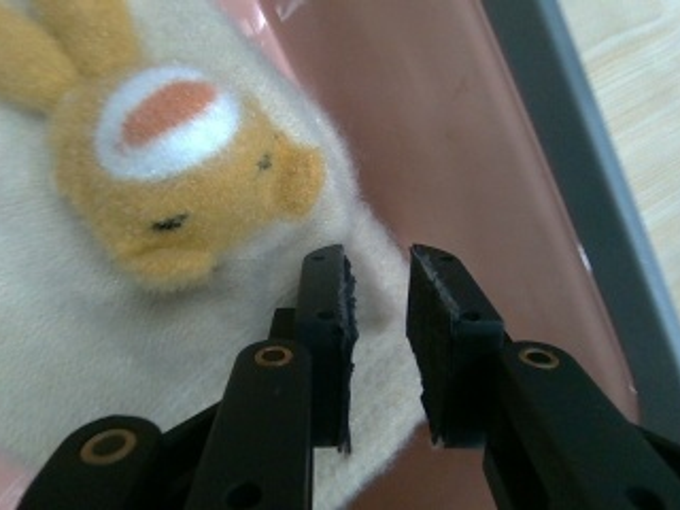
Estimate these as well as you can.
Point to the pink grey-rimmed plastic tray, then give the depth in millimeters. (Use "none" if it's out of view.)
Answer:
[568, 200], 93 millimetres
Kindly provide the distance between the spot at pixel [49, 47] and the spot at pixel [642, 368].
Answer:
around 134 millimetres
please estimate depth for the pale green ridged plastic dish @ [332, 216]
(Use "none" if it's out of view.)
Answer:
none
